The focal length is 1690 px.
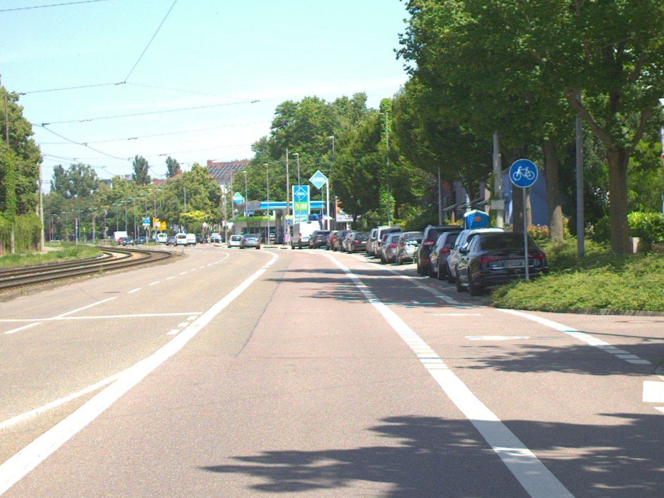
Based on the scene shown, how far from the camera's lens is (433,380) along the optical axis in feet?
57.9

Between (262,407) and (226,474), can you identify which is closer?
(226,474)

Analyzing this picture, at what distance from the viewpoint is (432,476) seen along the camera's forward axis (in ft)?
35.4

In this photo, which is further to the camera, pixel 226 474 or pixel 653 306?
pixel 653 306

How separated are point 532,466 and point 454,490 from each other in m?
1.19

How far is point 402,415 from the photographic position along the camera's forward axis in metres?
14.3

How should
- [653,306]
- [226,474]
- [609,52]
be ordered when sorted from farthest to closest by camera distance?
[609,52], [653,306], [226,474]

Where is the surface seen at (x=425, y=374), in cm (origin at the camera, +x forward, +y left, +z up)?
(1818, -100, -134)

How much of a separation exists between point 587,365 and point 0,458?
949cm

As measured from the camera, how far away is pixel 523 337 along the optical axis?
942 inches

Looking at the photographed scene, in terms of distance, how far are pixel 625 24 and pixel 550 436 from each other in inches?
885

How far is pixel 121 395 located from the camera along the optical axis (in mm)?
15702

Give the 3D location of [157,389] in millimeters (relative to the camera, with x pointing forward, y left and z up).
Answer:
(16248, 1675, -1339)

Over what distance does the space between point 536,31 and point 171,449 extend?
24.1 m

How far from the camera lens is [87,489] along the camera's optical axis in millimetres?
9973

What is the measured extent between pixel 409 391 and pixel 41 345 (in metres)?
8.62

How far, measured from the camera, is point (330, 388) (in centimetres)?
1653

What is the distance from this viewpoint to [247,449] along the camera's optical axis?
11744 mm

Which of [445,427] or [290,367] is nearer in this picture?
[445,427]

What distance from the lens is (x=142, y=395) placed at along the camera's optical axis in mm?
15662

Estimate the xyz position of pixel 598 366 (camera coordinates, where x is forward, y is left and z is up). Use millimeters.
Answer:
(19393, -3053, -1340)

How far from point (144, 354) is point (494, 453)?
9.91 m

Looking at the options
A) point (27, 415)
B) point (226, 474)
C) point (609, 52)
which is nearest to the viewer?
point (226, 474)
